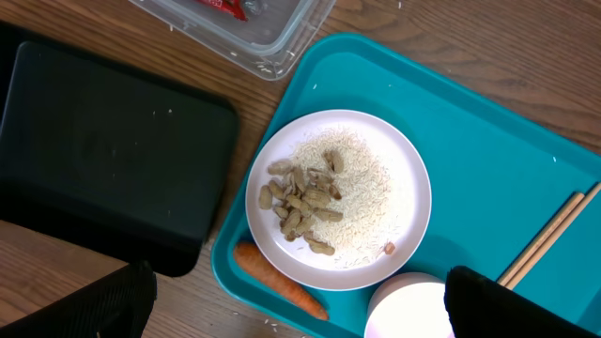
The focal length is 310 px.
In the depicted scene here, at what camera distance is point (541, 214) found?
0.320 metres

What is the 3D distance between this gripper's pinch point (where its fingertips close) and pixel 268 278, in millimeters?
236

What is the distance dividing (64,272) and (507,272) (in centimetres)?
49.7

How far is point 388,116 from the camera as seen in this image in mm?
314

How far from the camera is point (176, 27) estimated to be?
0.310 meters

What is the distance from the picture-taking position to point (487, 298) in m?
0.075

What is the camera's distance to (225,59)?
315 mm

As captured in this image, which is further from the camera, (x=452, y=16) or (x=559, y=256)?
(x=559, y=256)

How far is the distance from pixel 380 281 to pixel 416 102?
196 mm

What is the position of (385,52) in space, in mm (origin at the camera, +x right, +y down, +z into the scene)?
(82, -114, 294)

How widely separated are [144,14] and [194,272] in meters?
0.282

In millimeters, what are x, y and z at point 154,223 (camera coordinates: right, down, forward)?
(-162, 60, 335)

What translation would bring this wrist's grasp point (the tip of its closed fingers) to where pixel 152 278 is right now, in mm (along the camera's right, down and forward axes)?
(-46, 0, 0)

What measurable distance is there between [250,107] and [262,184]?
82mm

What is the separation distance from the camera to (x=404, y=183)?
1.037 ft

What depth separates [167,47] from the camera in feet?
1.035

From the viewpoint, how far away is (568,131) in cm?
31.2

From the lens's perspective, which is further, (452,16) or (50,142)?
(50,142)

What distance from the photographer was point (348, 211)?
0.312 meters

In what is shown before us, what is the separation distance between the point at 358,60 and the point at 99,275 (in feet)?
1.228

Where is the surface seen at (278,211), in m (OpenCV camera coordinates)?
(-0.023, 0.043, 0.313)

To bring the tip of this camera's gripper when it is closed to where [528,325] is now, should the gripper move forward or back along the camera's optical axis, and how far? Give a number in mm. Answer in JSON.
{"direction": "back", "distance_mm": 32}

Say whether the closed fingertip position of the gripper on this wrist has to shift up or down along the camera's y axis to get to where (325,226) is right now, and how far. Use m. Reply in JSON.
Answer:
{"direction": "down", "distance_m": 0.026}

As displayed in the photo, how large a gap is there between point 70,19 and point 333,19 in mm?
274
